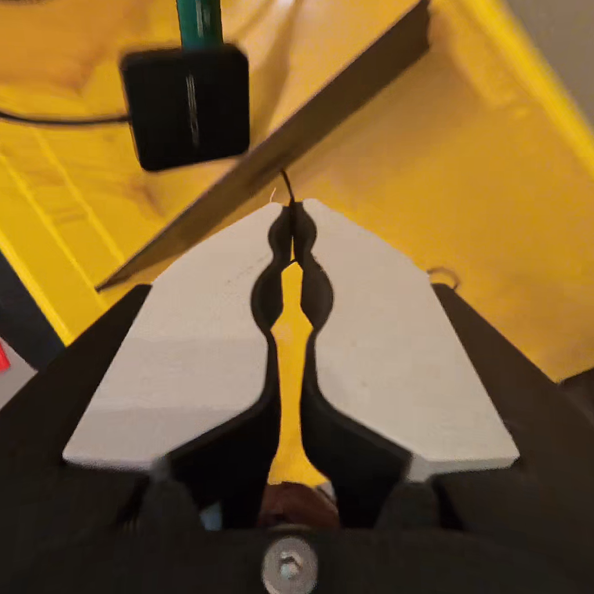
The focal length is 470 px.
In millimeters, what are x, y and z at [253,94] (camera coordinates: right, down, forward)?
(-26, -115, 250)

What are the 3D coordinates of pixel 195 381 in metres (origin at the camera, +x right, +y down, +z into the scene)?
(-0.017, 0.013, 0.076)

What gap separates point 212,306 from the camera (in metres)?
0.089

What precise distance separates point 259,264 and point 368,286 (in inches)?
0.92

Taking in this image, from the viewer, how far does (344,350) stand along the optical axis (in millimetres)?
81

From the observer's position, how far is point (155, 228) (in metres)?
0.284

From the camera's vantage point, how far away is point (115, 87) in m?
0.278

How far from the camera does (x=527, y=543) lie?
0.192ft

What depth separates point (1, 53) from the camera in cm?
23.1

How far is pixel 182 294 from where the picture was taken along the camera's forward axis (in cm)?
9.2

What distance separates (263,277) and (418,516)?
0.052 meters

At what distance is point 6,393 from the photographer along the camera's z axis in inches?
16.89

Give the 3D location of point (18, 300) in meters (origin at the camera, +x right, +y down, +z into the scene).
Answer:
(-0.231, 0.000, 0.385)

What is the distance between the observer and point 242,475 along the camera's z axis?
7.6 cm
